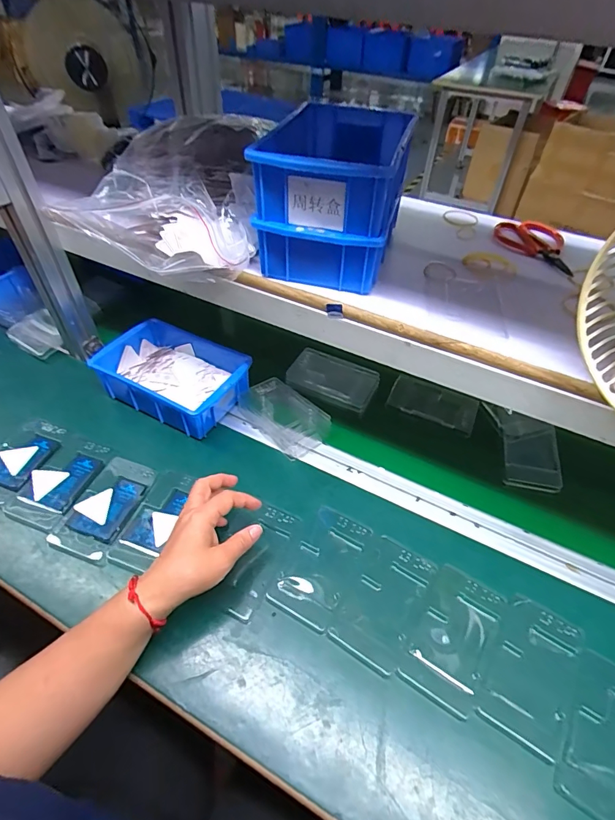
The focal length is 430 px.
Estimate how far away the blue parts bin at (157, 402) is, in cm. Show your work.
Edges: (109, 343), (234, 405)
Actual size ~ 20.9 cm
Size in the image = sqrt((234 - 109)**2 + (405 - 343)**2) = 140 px
Depth = focal length * actual size / size in the image = 430 * 20.9 / 140 = 64.2 cm
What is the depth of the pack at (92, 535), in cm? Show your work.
Edges: (130, 461), (71, 556)
Actual size ~ 13.6 cm
Size in the image = sqrt((130 - 71)**2 + (556 - 461)**2) = 112 px
Depth = focal length * actual size / size in the image = 430 * 13.6 / 112 = 52.2 cm
